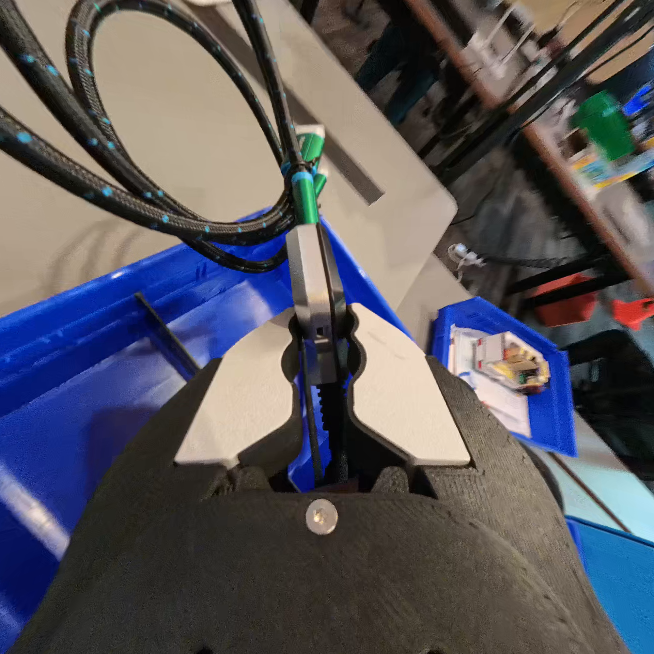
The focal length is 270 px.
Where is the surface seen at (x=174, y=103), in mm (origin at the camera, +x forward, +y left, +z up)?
(306, 170, 250)

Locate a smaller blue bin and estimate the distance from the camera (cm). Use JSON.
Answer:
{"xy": [552, 424], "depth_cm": 54.9}

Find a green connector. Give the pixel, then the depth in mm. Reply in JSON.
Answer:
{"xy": [305, 201], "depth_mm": 109}

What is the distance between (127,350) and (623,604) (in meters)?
0.543

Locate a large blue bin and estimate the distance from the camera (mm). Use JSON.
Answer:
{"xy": [106, 283], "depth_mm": 147}

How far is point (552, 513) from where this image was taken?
54 mm

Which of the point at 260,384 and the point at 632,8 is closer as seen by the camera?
the point at 260,384

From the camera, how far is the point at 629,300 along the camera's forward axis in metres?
3.324

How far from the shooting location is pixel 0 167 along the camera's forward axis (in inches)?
8.69

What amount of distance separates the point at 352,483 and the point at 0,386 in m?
0.203

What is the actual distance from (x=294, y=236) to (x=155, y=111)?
32.3 centimetres

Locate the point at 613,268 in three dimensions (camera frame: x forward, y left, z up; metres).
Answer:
(1.436, -1.500, 0.306)

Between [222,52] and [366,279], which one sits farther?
[366,279]

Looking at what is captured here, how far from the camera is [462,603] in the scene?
4.0cm

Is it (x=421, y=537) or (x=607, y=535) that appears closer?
(x=421, y=537)

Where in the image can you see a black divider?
(166, 336)

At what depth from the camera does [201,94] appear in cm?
32.5

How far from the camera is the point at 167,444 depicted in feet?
0.218

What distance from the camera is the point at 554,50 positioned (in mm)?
1475

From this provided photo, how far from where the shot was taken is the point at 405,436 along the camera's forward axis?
68mm

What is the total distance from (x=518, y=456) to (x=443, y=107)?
203.4cm
